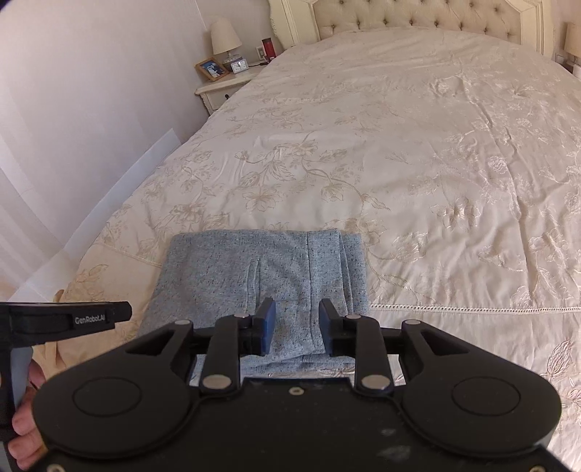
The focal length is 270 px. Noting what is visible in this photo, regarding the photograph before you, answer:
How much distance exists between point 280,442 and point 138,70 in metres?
1.642

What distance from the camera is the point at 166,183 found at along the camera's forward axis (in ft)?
1.936

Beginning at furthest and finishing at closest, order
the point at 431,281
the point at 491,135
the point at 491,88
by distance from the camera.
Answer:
the point at 491,88 → the point at 491,135 → the point at 431,281

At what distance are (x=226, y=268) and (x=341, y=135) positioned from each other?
386 millimetres

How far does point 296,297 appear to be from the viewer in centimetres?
32.5

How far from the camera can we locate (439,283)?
0.981 ft

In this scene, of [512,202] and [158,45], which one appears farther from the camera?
[158,45]

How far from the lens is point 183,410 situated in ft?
0.142

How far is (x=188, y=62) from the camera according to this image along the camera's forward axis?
1.387 m

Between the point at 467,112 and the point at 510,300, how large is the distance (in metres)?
0.543

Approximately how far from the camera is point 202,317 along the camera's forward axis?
0.330 metres

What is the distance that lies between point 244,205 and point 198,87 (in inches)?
59.84

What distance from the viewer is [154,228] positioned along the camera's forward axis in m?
0.497

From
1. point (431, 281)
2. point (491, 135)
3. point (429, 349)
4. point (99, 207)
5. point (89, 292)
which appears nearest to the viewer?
point (429, 349)

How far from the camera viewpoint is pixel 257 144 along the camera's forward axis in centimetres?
60.9

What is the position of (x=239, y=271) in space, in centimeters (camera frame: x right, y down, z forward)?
(-8.2, 5.0, 36.9)

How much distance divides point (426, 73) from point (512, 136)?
0.498m

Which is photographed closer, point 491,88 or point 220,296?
point 220,296

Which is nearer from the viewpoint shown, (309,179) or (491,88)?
(309,179)

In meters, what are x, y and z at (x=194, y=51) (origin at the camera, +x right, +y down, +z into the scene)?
(-0.702, -1.246, 1.404)

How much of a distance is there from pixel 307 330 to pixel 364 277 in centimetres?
10.1

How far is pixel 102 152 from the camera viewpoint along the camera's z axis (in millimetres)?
990

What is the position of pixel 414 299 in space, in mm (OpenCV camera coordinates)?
(141, 76, 297)
